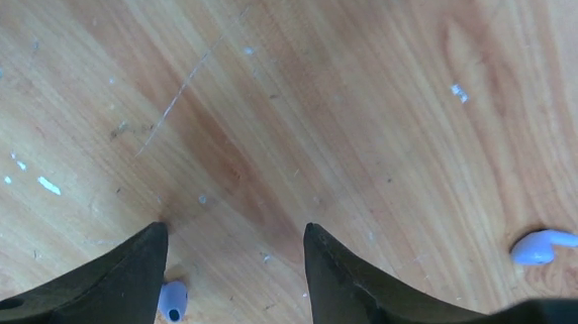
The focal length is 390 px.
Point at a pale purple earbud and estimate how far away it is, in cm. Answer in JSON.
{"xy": [534, 249], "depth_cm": 17.7}
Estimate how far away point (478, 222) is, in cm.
17.6
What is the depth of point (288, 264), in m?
0.170
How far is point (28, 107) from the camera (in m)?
0.124
